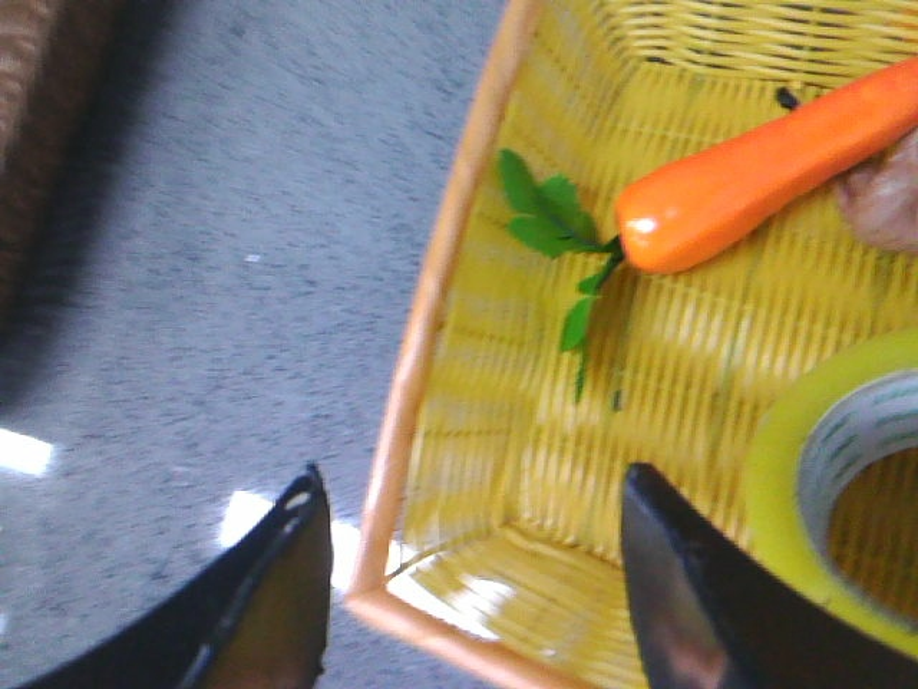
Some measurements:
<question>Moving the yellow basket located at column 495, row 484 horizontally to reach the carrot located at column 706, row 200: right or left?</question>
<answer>right</answer>
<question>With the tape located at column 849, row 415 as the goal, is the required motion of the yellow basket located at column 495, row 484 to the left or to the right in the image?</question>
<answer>right</answer>
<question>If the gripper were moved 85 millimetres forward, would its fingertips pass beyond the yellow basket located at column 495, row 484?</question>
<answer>no</answer>
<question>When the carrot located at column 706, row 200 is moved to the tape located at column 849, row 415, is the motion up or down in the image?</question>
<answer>down</answer>
